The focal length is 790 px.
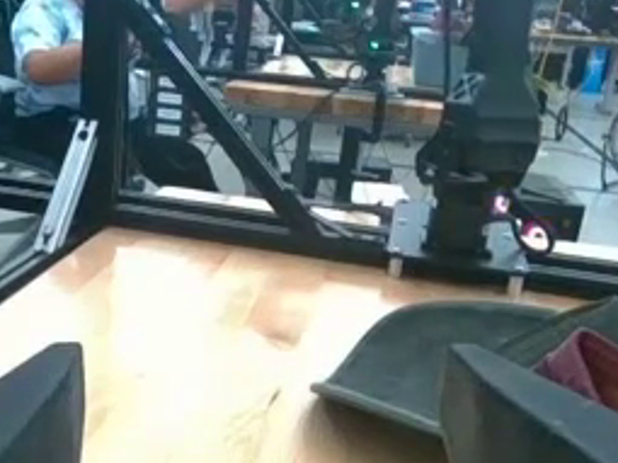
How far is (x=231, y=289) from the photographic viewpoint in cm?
67.3

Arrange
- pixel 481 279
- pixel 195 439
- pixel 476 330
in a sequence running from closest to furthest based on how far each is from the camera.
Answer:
pixel 195 439
pixel 476 330
pixel 481 279

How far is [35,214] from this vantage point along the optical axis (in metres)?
0.79

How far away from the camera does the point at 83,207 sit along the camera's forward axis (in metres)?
0.77

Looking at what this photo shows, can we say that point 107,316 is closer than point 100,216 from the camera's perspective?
Yes

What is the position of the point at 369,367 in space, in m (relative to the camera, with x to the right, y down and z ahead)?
(0.037, 0.089, 0.519)

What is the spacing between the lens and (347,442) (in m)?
0.47

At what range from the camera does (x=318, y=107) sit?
1.87 metres

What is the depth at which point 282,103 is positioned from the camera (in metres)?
1.88

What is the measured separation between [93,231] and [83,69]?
0.525ft

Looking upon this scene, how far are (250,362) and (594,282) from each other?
383 millimetres

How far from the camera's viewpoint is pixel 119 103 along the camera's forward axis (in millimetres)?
750

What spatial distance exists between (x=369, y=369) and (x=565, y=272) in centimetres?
34.7

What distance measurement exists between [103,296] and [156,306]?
0.05m

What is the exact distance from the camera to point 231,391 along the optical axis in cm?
50.9

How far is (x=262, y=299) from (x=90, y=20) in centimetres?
31.5

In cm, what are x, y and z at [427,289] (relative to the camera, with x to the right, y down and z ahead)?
(10.4, 5.4, 73.6)

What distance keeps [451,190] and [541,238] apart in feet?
0.37

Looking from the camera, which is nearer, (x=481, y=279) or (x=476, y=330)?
(x=476, y=330)

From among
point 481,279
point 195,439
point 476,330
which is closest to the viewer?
point 195,439

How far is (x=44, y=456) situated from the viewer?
82mm

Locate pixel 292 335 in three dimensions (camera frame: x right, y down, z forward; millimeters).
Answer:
(-15, 80, 604)
